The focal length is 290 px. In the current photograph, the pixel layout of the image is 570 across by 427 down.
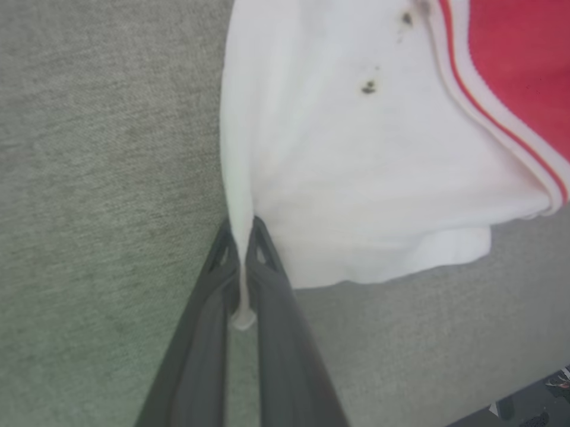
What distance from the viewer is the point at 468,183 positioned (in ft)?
0.373

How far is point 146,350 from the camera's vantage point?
0.331 feet

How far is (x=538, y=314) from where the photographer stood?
0.137 m

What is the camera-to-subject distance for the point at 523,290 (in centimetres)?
13.4

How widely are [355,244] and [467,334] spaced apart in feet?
0.231

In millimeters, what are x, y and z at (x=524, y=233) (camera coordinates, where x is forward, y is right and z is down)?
(129, 100, 8)

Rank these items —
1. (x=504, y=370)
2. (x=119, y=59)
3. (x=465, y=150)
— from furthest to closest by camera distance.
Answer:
1. (x=504, y=370)
2. (x=465, y=150)
3. (x=119, y=59)

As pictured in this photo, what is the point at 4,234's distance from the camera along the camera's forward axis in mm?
86

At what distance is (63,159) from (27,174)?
13 millimetres

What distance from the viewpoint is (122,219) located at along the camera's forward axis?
0.093 meters

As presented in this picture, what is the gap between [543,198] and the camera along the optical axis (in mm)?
116

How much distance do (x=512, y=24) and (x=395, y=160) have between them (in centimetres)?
6.5

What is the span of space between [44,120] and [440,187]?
0.138 m

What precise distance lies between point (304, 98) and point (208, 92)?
0.032 m

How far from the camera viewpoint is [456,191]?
0.113 meters

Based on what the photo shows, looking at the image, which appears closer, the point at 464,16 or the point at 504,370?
the point at 464,16

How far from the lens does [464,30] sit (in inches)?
4.01

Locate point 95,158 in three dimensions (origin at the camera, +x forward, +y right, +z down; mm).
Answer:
(89, -62, -18)

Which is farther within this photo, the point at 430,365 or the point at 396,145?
the point at 430,365

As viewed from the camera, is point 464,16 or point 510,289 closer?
point 464,16

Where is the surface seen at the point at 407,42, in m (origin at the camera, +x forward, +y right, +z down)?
(0.102, 0.042, -0.059)

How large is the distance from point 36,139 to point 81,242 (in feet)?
0.120

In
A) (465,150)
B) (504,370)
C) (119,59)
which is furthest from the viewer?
(504,370)
